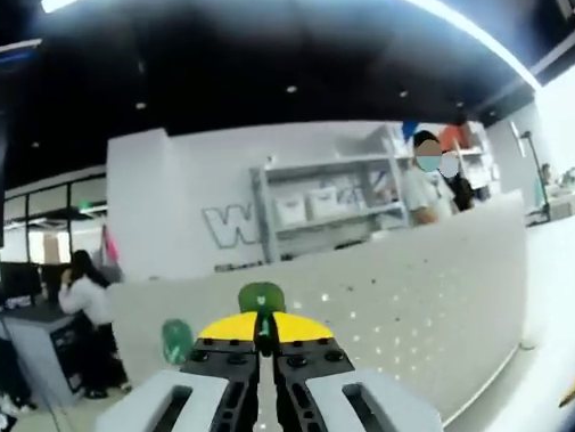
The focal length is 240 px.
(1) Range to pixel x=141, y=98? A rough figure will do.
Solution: 185cm
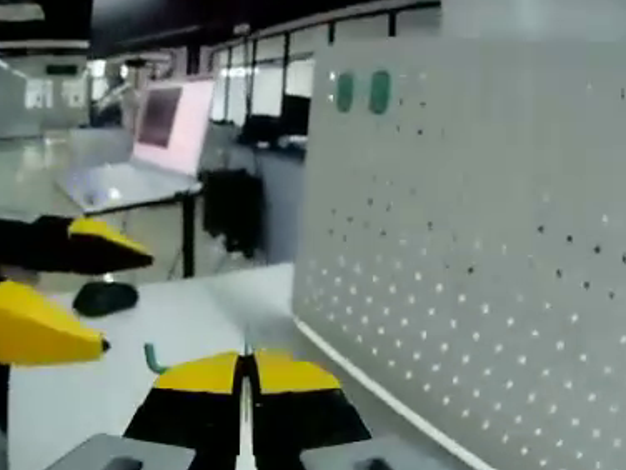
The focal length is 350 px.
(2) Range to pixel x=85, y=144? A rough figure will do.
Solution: 311cm
